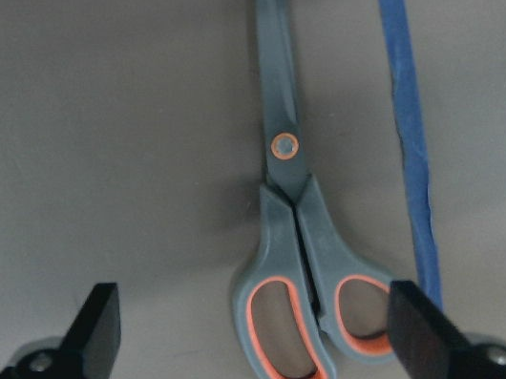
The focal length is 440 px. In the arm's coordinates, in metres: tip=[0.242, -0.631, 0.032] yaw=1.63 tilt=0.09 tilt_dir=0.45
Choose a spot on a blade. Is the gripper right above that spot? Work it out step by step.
Blade: at (288, 173)
Spot straight below the gripper: (243, 288)
Gap right in the image ~ 0.019 m
Gap up in the image ~ 0.050 m
Image right, in the arm's axes = (cos(yaw), sin(yaw)) = (cos(1.63), sin(1.63)) = (-0.059, 0.998)
Image up, in the arm's axes = (-sin(yaw), cos(yaw)) = (-0.998, -0.059)
Move = gap right * image right + gap up * image up = 0.019 * (-0.059, 0.998) + 0.050 * (-0.998, -0.059) = (-0.051, 0.016) m
Goal = tip + move = (0.242, -0.631) + (-0.051, 0.016) = (0.191, -0.615) m
Distance to move = sqrt((-0.051)**2 + 0.016**2) = 0.053 m
Lined up (within 0.02 m)? 0.053 >= 0.02, so no
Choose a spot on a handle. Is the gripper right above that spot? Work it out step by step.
Handle: at (276, 263)
Spot straight below the gripper: (243, 288)
Gap right in the image ~ 0.014 m
Gap up in the image ~ 0.012 m
Image right, in the arm's axes = (cos(yaw), sin(yaw)) = (cos(1.63), sin(1.63)) = (-0.059, 0.998)
Image up, in the arm's axes = (-sin(yaw), cos(yaw)) = (-0.998, -0.059)
Move = gap right * image right + gap up * image up = 0.014 * (-0.059, 0.998) + 0.012 * (-0.998, -0.059) = (-0.013, 0.013) m
Goal = tip + move = (0.242, -0.631) + (-0.013, 0.013) = (0.229, -0.618) m
Distance to move = sqrt((-0.013)**2 + 0.013**2) = 0.018 m
Lined up (within 0.02 m)? 0.018 < 0.02, so yes
